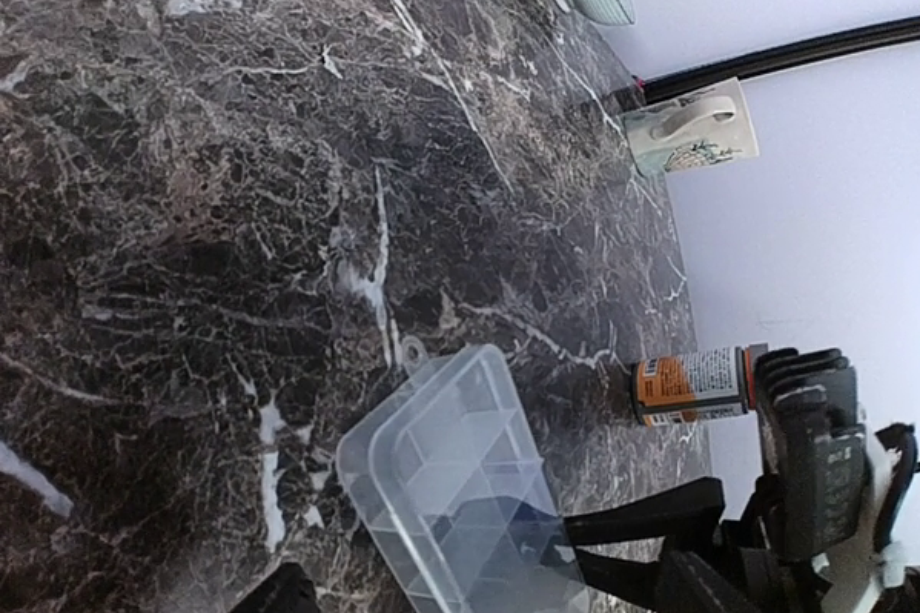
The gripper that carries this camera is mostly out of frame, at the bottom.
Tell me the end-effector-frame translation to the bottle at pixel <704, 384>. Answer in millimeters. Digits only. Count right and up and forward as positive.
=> (161, -109, 244)
